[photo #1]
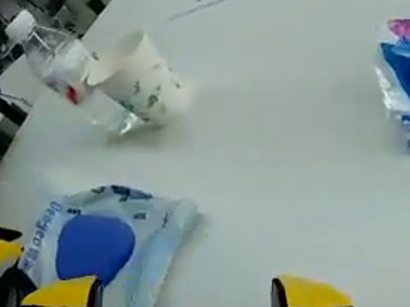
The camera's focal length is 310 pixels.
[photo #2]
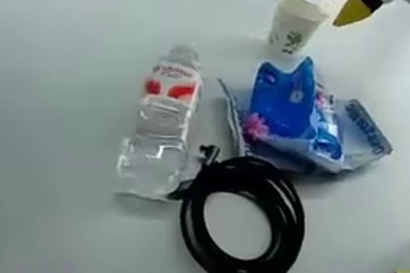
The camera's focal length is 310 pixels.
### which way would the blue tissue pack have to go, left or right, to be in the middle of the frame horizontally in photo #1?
right

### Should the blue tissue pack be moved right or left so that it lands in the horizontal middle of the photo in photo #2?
left

